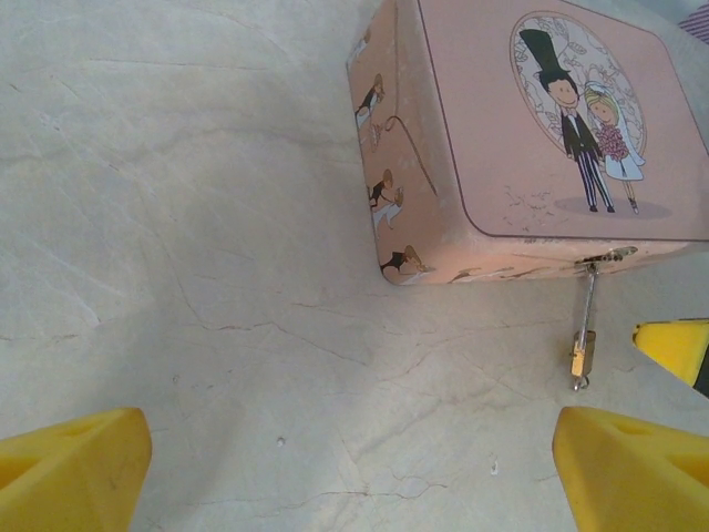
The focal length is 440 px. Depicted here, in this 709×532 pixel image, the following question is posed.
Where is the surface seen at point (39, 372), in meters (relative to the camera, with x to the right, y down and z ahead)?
(-0.134, 0.046, 0.186)

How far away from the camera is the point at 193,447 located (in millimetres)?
202

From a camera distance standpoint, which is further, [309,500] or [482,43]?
[482,43]

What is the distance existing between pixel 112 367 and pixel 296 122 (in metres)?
0.18

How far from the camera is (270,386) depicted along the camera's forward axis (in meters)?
0.23

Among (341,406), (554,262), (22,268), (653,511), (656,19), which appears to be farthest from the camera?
(656,19)

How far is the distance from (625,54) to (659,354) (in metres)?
0.21

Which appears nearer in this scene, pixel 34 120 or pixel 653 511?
pixel 653 511

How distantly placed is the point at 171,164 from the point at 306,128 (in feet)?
0.29

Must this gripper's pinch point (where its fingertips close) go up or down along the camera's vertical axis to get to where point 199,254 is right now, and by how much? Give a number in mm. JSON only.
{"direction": "up", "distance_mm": 42}

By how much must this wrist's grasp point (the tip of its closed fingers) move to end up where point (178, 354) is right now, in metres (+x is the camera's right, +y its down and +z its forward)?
(-0.083, 0.007, 0.118)

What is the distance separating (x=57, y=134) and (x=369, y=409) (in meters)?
0.22

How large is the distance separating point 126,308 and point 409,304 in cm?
15.9

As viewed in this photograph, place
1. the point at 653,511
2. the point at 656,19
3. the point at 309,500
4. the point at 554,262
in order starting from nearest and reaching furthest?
the point at 653,511 < the point at 309,500 < the point at 554,262 < the point at 656,19

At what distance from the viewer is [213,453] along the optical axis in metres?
0.20

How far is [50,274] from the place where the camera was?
0.651 ft

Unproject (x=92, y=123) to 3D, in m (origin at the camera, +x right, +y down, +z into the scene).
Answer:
(-0.134, -0.075, 0.226)

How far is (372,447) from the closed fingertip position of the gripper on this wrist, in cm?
15.8

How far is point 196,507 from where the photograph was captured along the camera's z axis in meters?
0.20

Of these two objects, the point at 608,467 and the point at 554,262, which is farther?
the point at 554,262

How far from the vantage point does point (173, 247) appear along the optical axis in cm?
22.5

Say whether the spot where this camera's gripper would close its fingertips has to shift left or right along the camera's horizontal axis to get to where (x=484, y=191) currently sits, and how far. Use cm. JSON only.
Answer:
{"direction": "right", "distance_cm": 6.5}

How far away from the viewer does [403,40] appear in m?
0.24

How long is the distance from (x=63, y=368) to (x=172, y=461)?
64 millimetres

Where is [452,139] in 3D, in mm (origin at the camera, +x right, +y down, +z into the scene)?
(51, -63, 212)

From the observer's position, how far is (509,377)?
0.950 feet

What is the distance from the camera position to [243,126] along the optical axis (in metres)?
0.26
